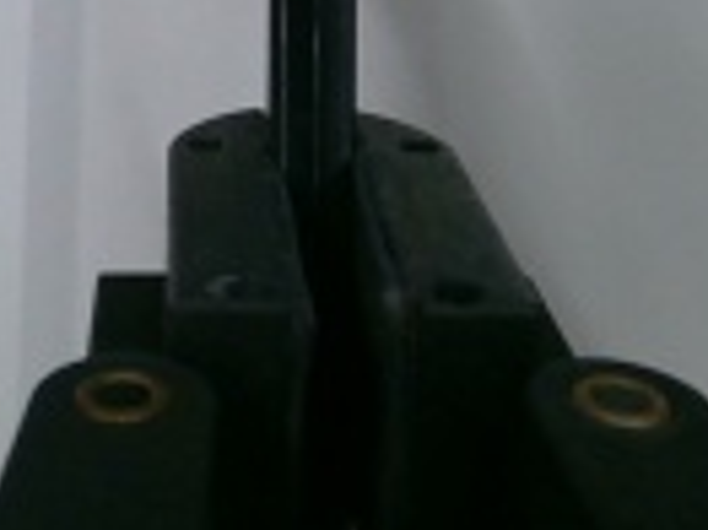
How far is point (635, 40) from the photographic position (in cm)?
12.5

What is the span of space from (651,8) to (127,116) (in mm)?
56

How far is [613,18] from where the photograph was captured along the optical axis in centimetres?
12.5

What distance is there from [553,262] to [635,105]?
1.8 centimetres

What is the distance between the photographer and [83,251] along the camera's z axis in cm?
12.8

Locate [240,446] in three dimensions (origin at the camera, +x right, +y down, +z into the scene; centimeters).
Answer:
(-0.7, 1.1, 7.6)

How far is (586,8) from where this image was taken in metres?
0.12

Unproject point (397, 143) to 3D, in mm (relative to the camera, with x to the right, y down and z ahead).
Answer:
(3, -10, 96)

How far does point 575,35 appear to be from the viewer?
0.13 metres

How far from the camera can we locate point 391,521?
77 millimetres

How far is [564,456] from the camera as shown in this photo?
0.07m

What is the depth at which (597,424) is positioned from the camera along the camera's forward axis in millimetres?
71

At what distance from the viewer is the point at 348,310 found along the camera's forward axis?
0.09 meters

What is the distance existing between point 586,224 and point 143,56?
5.0 centimetres

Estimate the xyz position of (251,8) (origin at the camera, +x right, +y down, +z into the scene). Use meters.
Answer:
(-0.011, -0.027, 0.124)

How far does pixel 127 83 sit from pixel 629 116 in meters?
0.05
